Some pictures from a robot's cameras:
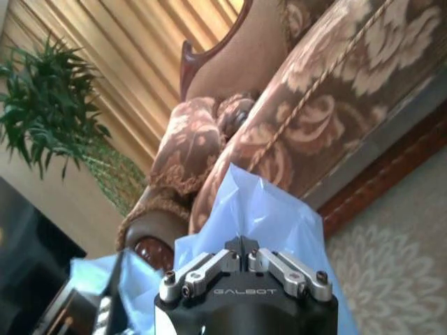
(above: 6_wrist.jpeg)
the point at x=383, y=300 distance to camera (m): 0.631
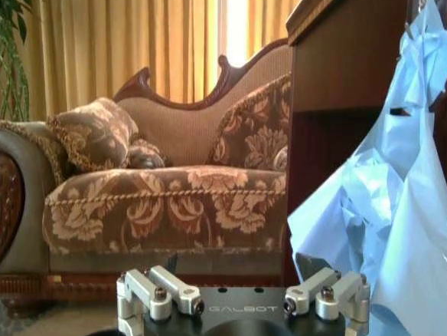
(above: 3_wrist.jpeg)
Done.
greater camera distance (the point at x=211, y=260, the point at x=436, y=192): point at x=211, y=260
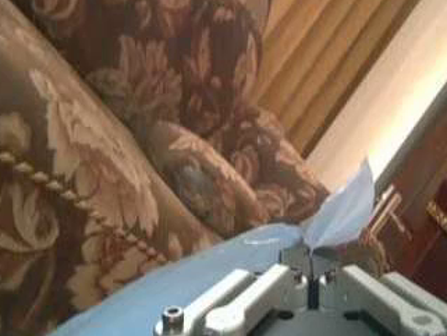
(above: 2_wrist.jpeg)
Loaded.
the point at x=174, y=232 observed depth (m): 0.864
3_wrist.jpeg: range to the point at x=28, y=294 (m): 0.986
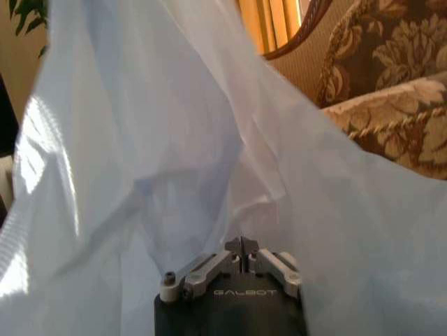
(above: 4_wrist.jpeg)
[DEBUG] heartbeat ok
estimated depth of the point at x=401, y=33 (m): 0.905
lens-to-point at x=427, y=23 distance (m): 0.883
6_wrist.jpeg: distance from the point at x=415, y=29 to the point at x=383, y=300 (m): 0.525
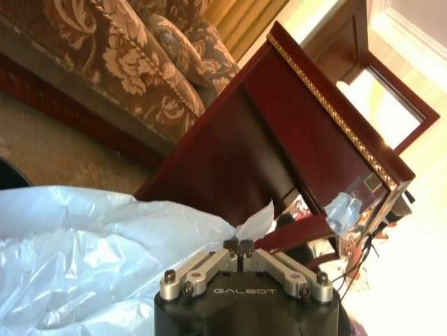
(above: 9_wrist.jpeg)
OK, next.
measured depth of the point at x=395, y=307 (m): 2.245
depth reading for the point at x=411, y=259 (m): 2.264
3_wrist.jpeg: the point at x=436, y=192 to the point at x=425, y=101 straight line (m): 0.063
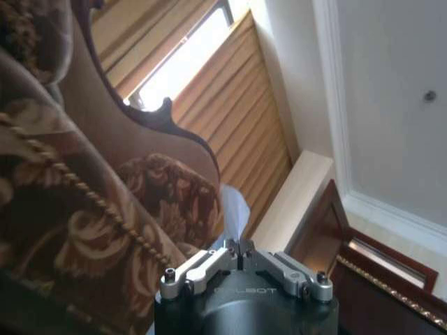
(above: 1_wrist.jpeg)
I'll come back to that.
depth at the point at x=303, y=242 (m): 2.483
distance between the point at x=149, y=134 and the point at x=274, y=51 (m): 1.797
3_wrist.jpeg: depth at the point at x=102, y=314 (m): 1.080
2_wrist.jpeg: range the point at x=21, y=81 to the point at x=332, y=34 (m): 2.607
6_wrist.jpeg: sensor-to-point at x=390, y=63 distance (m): 0.516
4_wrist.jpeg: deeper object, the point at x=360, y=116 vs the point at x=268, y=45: point at x=268, y=45
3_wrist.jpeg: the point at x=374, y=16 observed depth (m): 0.314
